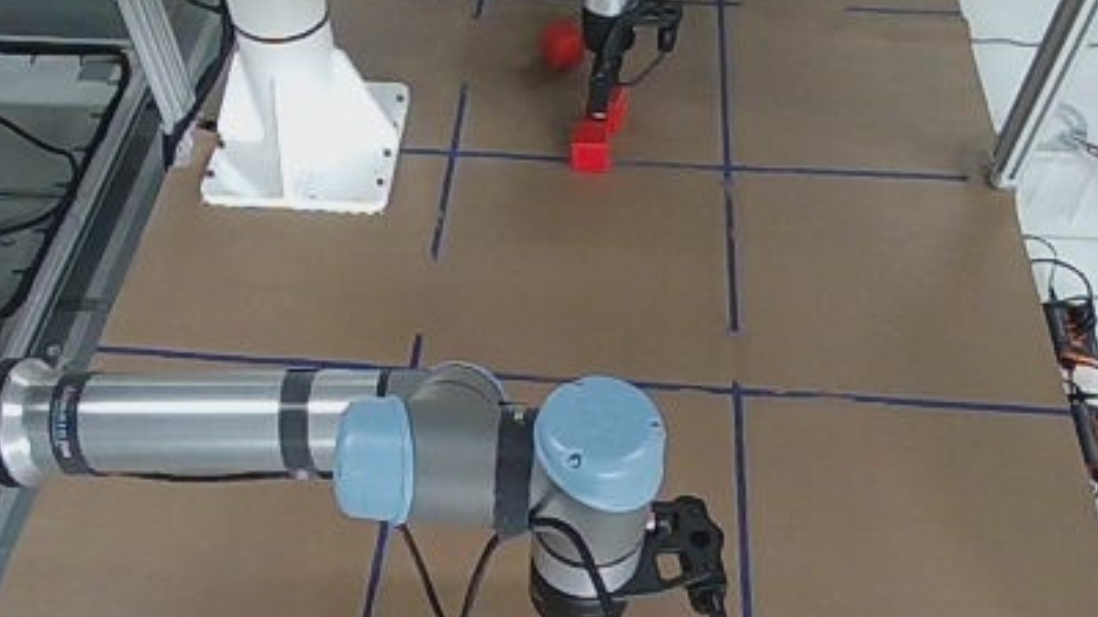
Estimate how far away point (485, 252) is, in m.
1.370
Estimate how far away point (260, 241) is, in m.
1.385
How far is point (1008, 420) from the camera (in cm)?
121.2
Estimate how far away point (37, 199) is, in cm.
245.1
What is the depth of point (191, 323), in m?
1.300
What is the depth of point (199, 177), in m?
1.446
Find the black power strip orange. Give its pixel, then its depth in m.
(1071, 323), 1.387 m
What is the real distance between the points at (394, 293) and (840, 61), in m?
0.828
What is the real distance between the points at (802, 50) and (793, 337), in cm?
59.5
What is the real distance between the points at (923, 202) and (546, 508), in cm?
104.5
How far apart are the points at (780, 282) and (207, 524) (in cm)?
77.6
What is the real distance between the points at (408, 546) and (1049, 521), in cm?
71.2
